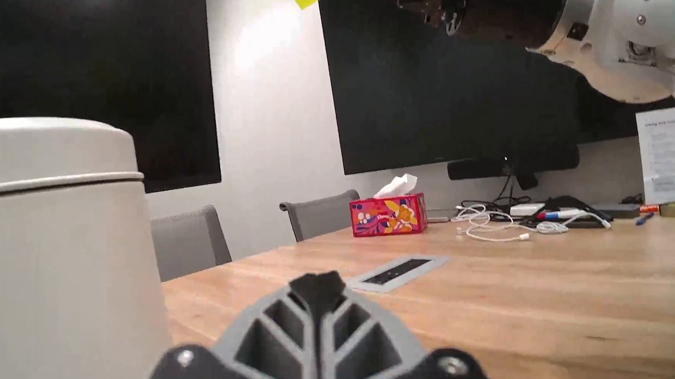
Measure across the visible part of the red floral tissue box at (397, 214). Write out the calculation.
True size: about 24.0 cm
Edge pixels: (352, 220), (425, 212)
Size in pixels = sqrt((425 - 352)^2 + (220 - 212)^2) = 73 px
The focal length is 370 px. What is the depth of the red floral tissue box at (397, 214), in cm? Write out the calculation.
Depth = focal length * true size / size in pixels = 370 * 24.0 / 73 = 121.6 cm
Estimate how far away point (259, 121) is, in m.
2.608
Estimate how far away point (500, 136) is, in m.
1.299
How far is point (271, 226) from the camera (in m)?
2.651
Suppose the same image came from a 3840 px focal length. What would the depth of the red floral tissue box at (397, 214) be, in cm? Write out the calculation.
Depth = focal length * true size / size in pixels = 3840 * 24.0 / 73 = 1262.5 cm
